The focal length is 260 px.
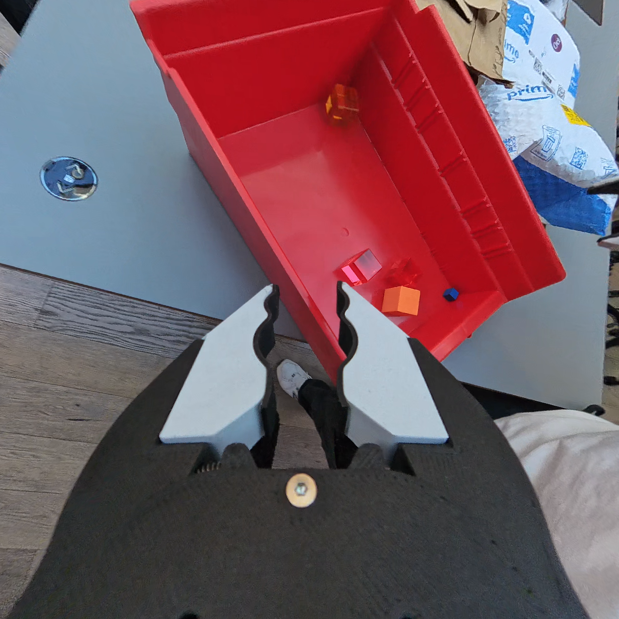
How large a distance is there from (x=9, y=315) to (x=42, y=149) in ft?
3.328

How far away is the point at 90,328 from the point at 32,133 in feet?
3.029

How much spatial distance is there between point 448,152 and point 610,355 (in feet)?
8.368

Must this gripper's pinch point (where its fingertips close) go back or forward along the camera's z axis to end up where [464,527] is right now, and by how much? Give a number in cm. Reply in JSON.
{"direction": "back", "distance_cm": 10.8}

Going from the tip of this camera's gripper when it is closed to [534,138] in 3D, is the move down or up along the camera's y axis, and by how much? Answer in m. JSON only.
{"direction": "up", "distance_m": 0.159}

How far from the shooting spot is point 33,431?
838mm

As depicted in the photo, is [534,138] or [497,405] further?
[497,405]

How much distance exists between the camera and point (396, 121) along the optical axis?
26.0 cm

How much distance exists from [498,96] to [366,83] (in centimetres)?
16.2

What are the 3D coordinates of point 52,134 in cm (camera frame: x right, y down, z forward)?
(-19.8, -13.5, 20.0)

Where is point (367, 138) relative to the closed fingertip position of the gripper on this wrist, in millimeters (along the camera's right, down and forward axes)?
(65, -177, 138)

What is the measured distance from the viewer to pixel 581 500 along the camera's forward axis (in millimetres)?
233

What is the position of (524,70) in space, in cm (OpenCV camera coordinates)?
(28.4, -31.7, 34.4)

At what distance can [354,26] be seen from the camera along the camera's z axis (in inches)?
8.37

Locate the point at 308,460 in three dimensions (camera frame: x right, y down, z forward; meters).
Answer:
(-0.005, 0.639, 1.101)

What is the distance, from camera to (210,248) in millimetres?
229

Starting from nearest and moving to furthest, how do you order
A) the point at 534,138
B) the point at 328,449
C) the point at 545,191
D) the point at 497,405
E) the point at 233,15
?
the point at 233,15, the point at 534,138, the point at 545,191, the point at 497,405, the point at 328,449

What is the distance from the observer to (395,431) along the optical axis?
6.4cm

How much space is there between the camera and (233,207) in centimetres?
18.3

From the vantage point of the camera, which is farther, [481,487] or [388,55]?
[388,55]

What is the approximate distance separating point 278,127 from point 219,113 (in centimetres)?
6.5

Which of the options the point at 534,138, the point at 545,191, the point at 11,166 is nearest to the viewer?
the point at 11,166

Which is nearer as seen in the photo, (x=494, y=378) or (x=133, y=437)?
(x=133, y=437)

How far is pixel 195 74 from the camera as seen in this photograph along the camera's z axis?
174mm

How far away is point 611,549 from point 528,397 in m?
0.166

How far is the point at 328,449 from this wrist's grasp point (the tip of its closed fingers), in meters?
0.502

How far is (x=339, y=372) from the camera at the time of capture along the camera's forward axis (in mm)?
81
